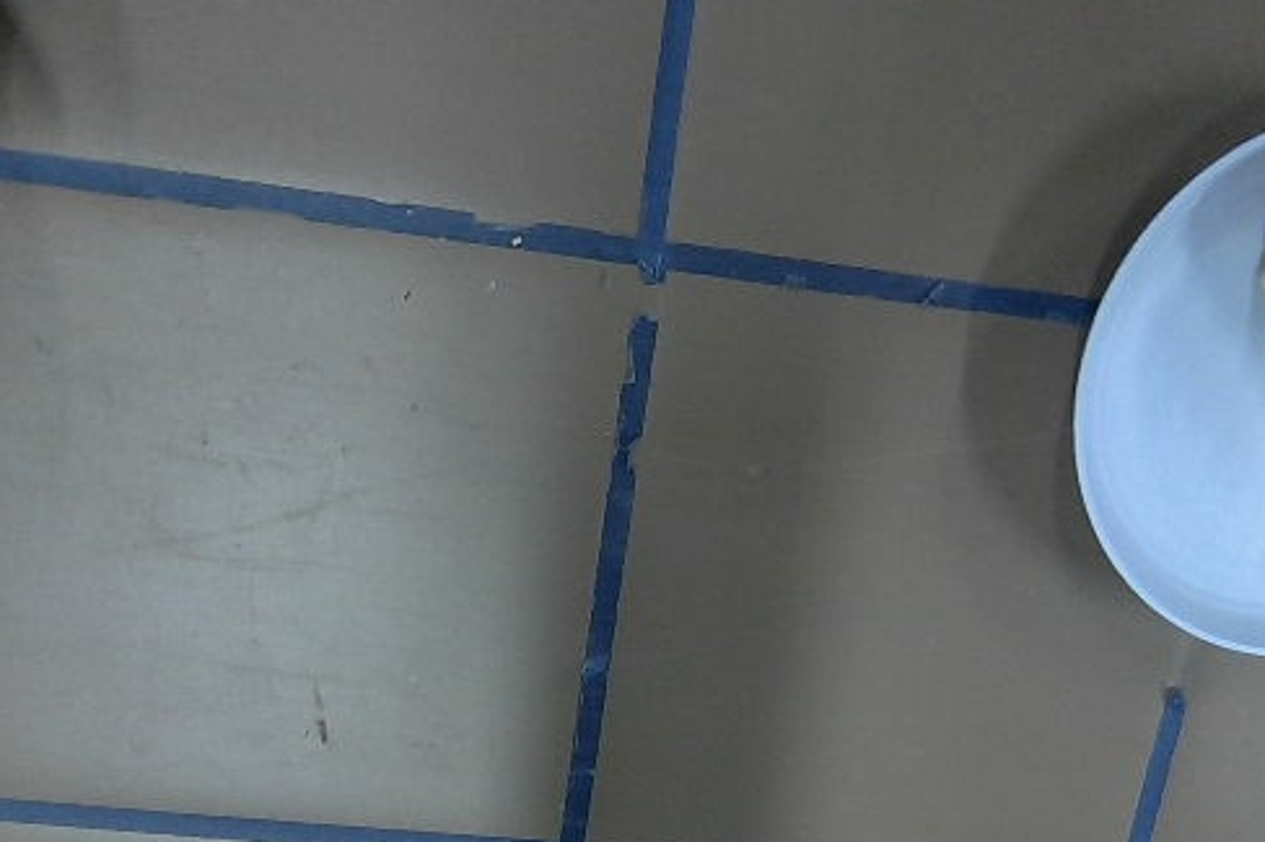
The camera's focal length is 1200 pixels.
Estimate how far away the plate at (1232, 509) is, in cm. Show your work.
Physical size ≈ 19.1 cm
Edges: (1258, 138), (1258, 654)
Size in the image = 654 - 138 = 516 px
Depth = focal length * physical size / size in the image = 1200 * 19.1 / 516 = 44.4 cm
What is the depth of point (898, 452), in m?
0.456
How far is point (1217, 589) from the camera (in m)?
0.471
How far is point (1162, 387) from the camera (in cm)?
45.2
